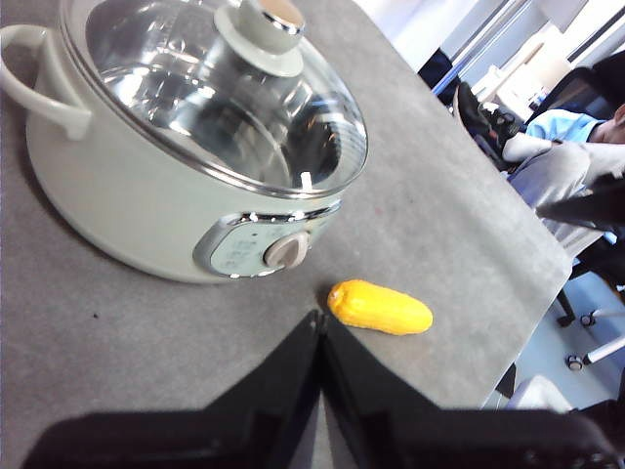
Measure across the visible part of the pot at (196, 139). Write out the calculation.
True size: about 26.0 cm
Edges: (27, 141), (366, 141)
Apparent size = 366 - 27 = 339 px
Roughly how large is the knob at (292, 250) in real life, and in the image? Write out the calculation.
True size: about 3.5 cm
Edges: (265, 259), (308, 245)
Apparent size = sqrt((308 - 265)^2 + (259 - 245)^2) = 45 px
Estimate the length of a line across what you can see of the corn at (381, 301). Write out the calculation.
True size: about 4.2 cm
Edges: (376, 328), (384, 287)
Apparent size = sqrt((384 - 376)^2 + (328 - 287)^2) = 42 px
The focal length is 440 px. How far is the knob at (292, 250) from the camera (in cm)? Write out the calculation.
Distance = focal length * true size / apparent size = 440 * 3.5 / 45 = 34.2 cm
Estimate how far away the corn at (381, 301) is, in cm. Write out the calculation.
Distance = focal length * true size / apparent size = 440 * 4.2 / 42 = 44.0 cm
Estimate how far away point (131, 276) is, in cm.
35.2
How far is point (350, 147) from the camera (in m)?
0.386
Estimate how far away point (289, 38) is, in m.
0.306
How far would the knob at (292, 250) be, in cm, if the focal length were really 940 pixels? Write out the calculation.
Distance = focal length * true size / apparent size = 940 * 3.5 / 45 = 73.1 cm
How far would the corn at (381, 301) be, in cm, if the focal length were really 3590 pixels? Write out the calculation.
Distance = focal length * true size / apparent size = 3590 * 4.2 / 42 = 359.0 cm
